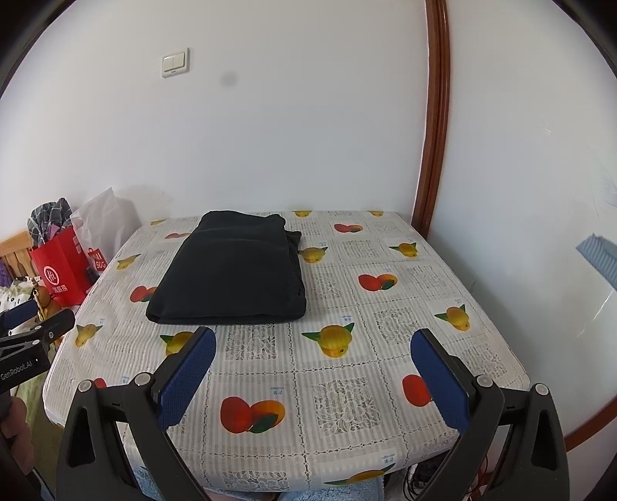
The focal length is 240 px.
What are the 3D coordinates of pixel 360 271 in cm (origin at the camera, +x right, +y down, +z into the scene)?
(10.4, 2.2, 49.9)

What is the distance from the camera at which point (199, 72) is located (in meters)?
0.487

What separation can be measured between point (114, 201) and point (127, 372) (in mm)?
614

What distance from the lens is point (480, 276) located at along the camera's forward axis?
1.771ft

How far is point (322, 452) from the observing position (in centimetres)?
20.4

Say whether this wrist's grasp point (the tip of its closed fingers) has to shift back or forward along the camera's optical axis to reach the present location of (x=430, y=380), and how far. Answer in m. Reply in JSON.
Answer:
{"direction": "back", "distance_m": 0.048}

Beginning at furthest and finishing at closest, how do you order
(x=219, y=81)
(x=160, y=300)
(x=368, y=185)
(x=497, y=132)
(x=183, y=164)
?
(x=368, y=185) → (x=183, y=164) → (x=219, y=81) → (x=497, y=132) → (x=160, y=300)

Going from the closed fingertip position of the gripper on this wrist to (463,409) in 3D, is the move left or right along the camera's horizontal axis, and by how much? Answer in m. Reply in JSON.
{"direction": "right", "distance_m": 0.048}

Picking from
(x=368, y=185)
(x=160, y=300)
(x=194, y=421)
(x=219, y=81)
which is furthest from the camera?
(x=368, y=185)

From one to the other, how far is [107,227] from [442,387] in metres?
0.892

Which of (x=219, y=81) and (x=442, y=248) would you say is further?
(x=442, y=248)

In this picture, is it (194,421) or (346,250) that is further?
(346,250)

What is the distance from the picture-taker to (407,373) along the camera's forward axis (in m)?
0.293

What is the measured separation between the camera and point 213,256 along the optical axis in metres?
0.448

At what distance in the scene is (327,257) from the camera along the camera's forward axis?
0.541 meters

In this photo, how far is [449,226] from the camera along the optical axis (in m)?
0.663

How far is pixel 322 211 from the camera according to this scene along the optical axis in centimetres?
76.0

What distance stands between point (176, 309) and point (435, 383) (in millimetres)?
365

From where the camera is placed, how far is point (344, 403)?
0.858ft

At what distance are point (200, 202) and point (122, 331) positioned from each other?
0.506m

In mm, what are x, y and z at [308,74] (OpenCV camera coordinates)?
(-9, -560, 552)

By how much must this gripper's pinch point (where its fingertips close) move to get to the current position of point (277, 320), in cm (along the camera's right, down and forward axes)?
(-5.4, 5.7, 23.6)

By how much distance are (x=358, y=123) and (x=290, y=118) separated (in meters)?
0.215

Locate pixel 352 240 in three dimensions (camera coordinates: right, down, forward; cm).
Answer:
(10.6, -5.4, 60.8)

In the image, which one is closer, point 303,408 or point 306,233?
point 303,408

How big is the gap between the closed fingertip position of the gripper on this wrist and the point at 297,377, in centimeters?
20.4

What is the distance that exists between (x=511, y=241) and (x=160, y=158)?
1021 mm
